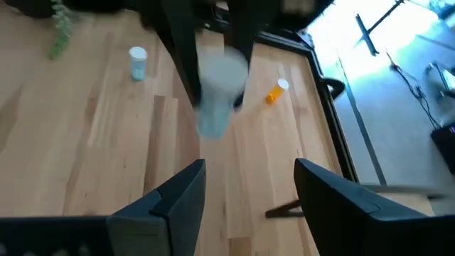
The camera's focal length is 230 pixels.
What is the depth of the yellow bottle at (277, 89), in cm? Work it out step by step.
Real size ≈ 6.4 cm
Edge pixels: (266, 101), (286, 81)
Size in pixels = √((286 − 266)² + (101 − 81)²) = 28 px
Depth = focal length × real size ÷ size in pixels = 230 × 6.4 ÷ 28 = 52.6 cm
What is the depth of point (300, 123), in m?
0.533
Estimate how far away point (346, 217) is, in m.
0.068
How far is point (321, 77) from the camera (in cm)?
61.1
